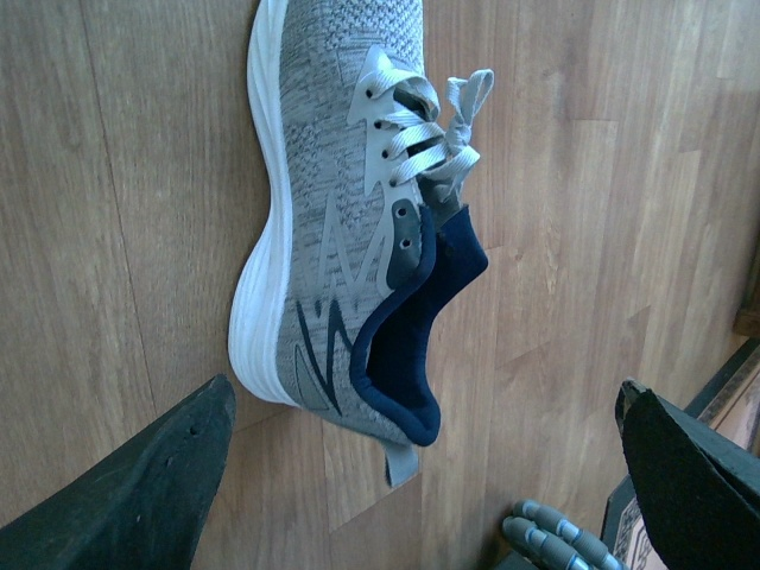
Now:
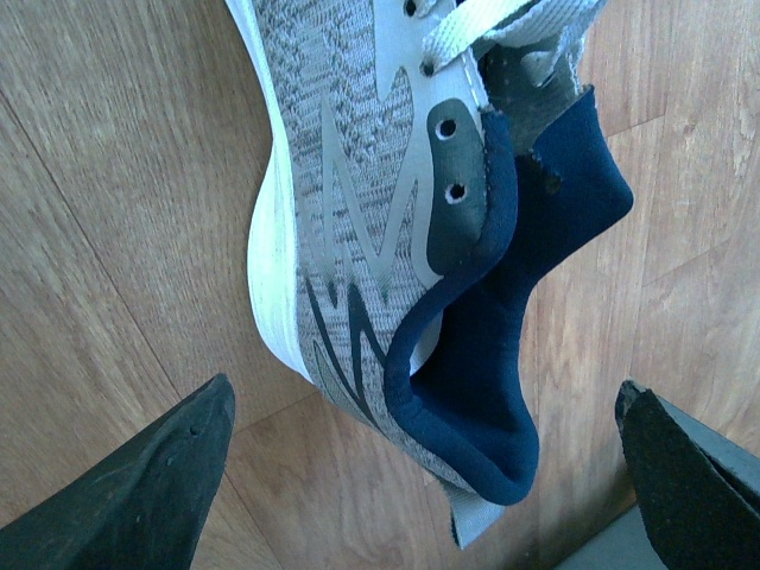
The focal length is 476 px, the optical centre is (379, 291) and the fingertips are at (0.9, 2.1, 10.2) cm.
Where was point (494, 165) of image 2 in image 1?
[425, 231]
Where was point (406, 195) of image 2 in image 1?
[377, 245]
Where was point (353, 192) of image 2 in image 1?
[342, 244]
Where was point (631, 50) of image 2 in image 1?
[482, 201]
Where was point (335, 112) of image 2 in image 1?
[336, 199]
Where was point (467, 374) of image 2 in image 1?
[395, 373]
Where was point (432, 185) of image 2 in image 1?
[393, 240]
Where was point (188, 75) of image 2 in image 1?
[223, 169]
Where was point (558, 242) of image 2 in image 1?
[451, 284]
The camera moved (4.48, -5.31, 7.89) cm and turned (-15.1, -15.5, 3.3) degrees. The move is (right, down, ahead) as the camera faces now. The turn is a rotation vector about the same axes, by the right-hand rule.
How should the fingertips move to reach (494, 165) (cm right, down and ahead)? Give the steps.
Same point in image 1: (425, 231)
Lens distortion: small
With the camera's turn undone = (425, 231) rotated by (15.1, 15.5, -3.3) degrees = (564, 79)
Parallax in y = 79 - 165 = -86 px
Pixels from centre = 79 - 291 = -212 px
Depth = (focal length * move down - pixels from centre * move ahead) / parallax = (476 * (-5.31) - (-212) * 7.89) / (-86) = (-2527.56 - (-1672.68)) / (-86) = -854.88 / (-86) = 9.9 cm
Right of the camera = (x - centre x) * depth / focal length = (494 - 379) * 9.9 / 476 = 2.4 cm
Down from the camera = (y - centre y) * depth / focal length = (165 - 291) * 9.9 / 476 = -2.6 cm
From the fingertips = (right, down, depth) - fingertips = (2.4, -2.6, 9.9) - (0.9, 2.1, 10.2) = (1.5, -4.7, -0.3) cm
Is that point where the fingertips would close? no
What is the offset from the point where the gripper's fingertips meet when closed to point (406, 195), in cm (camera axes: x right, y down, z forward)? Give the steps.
Same point in image 1: (377, 245)
Lens distortion: small
With the camera's turn undone = (377, 245) rotated by (15.1, 15.5, -3.3) degrees = (507, 103)
Parallax in x = 507 - 406 = 101 px
Pixels from centre = 507 - 379 = 128 px
Depth = (focal length * move right - pixels from centre * move ahead) / parallax = (476 * 4.48 - 128 * 7.89) / 101 = (2132.48 - 1009.92) / 101 = 1122.56 / 101 = 11.1 cm
Right of the camera = (x - centre x) * depth / focal length = (406 - 379) * 11.1 / 476 = 0.6 cm
Down from the camera = (y - centre y) * depth / focal length = (195 - 291) * 11.1 / 476 = -2.2 cm
From the fingertips = (right, down, depth) - fingertips = (0.6, -2.2, 11.1) - (0.9, 2.1, 10.2) = (-0.3, -4.3, 0.9) cm
Is that point where the fingertips would close? no
